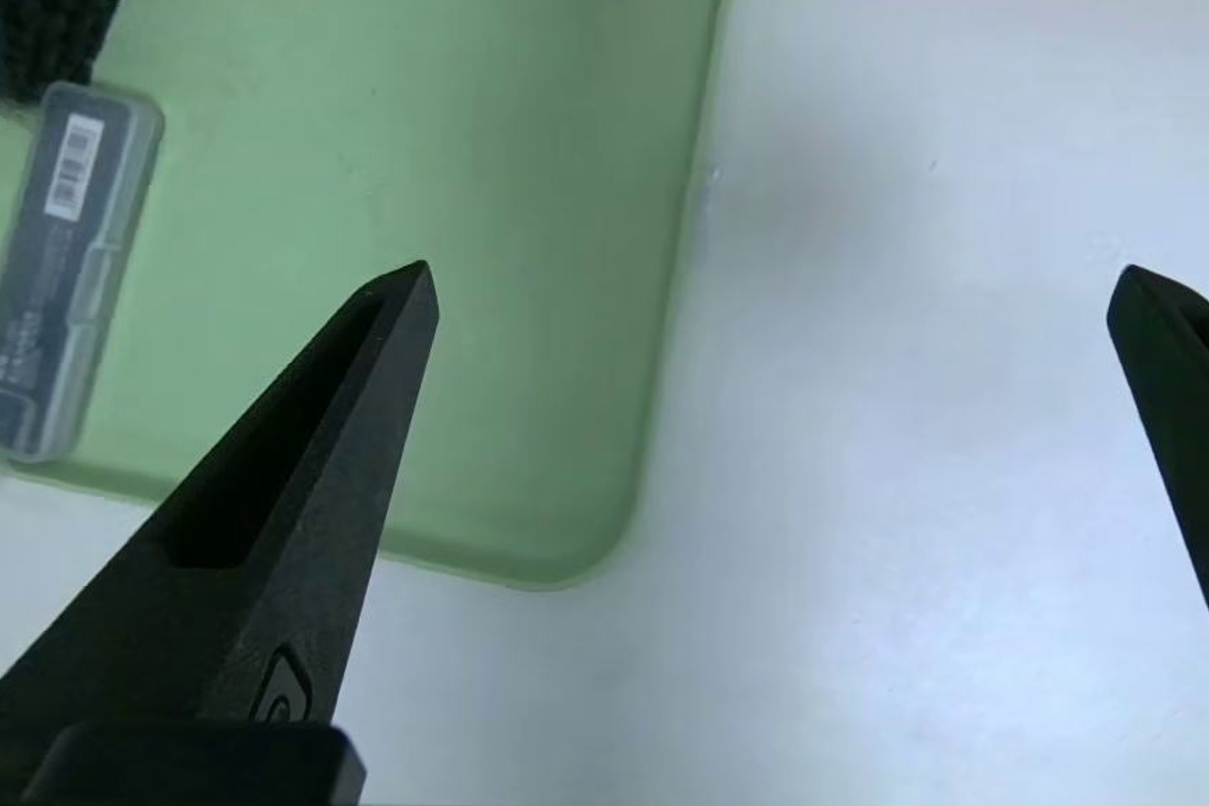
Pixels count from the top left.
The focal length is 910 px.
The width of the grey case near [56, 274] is four centimetres.
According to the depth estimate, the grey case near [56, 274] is thirty centimetres from the camera.
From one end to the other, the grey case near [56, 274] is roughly thirteen centimetres.
